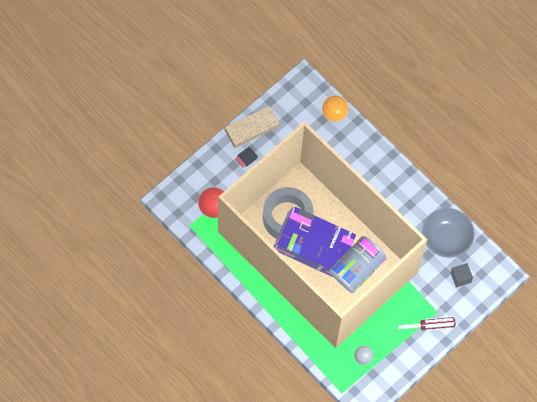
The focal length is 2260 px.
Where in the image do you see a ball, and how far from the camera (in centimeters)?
[363,355], 494.8 centimeters

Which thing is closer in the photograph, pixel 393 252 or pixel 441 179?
pixel 393 252

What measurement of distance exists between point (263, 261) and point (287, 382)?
0.76 m

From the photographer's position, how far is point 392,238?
5.01 metres

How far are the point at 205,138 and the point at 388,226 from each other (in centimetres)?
102.2

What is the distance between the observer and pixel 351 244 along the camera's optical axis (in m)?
4.99

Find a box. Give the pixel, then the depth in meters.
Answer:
(312, 240), 4.972 meters

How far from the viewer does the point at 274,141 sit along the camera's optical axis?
5170 mm

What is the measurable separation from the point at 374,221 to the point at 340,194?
0.11 meters

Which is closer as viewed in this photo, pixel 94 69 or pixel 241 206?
pixel 241 206

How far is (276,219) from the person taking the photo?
5096mm

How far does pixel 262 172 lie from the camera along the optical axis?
16.317 ft

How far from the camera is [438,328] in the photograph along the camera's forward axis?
16.415ft

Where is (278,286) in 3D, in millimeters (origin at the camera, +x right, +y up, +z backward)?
(23, -189, -5000)

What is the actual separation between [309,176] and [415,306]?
1.273 ft

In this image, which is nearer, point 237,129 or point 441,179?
point 237,129

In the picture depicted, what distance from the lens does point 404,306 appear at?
5035 mm

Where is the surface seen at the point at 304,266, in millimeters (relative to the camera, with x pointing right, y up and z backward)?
(82, -148, -5058)

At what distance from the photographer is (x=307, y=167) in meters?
5.14
